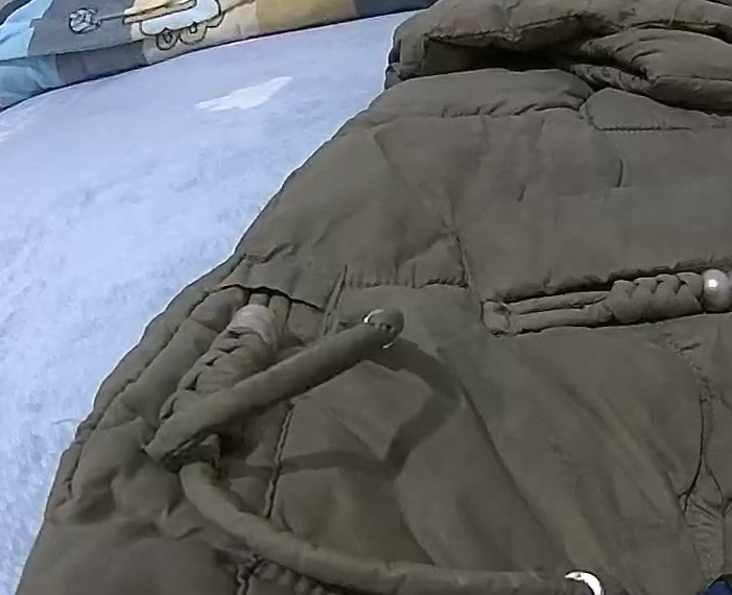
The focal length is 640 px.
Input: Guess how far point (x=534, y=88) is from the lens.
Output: About 10 inches
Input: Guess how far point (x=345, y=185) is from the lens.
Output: About 8 inches
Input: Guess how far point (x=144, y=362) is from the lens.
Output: About 6 inches
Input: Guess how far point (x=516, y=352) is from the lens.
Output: About 6 inches
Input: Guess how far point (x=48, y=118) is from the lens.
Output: About 25 inches
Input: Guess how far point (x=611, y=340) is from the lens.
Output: About 5 inches
